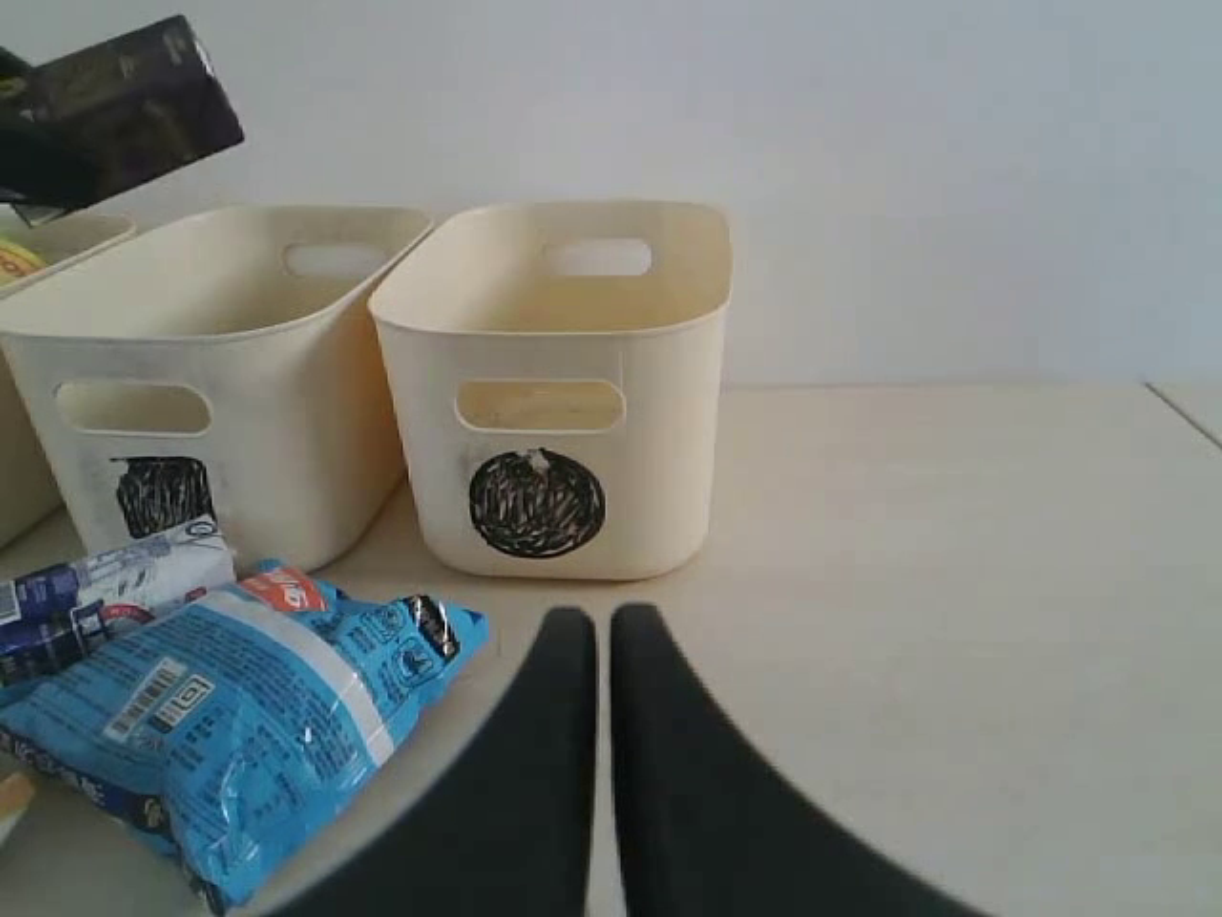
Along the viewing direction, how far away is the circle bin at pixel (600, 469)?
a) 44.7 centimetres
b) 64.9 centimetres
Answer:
a)
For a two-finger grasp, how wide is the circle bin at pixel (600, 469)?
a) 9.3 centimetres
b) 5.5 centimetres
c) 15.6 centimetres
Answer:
c)
